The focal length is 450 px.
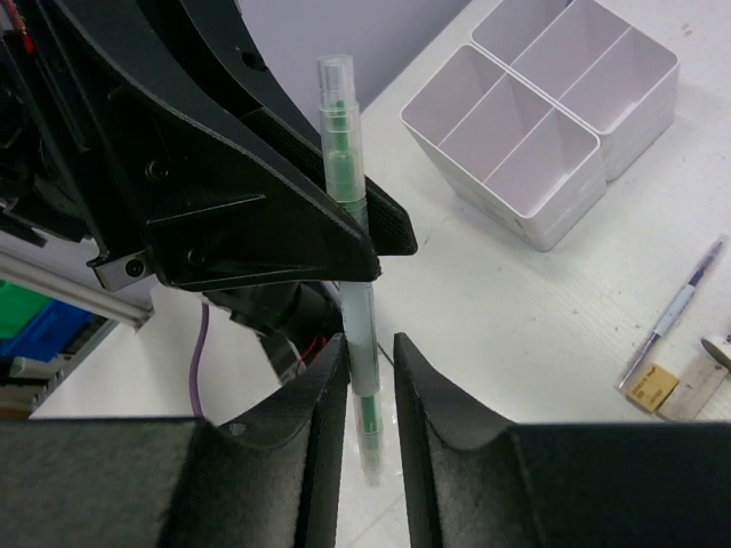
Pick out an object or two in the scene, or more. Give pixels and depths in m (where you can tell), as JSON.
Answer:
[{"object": "clear divided organiser box", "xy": [568, 188]}, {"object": "thin pen", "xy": [674, 314], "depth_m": 0.355}]

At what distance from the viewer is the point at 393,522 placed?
40.1 centimetres

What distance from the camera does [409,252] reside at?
122mm

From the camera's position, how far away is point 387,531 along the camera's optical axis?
1.315ft

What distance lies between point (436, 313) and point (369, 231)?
358 millimetres

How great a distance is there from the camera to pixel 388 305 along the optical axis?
507 mm

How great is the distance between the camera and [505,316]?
17.03 inches

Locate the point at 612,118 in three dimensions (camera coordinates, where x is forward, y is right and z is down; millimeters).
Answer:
(444, 238, -163)

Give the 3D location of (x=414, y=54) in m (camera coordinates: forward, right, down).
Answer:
(0.712, 0.063, -0.362)

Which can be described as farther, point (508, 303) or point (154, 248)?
point (508, 303)

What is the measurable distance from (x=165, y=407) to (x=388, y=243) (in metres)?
0.610

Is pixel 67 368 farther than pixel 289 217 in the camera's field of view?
Yes

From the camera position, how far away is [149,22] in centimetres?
13.5

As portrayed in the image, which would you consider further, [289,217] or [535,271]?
[535,271]

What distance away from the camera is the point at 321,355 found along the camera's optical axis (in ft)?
0.404

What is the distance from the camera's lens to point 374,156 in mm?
621

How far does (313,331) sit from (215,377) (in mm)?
182

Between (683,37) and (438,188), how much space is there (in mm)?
291
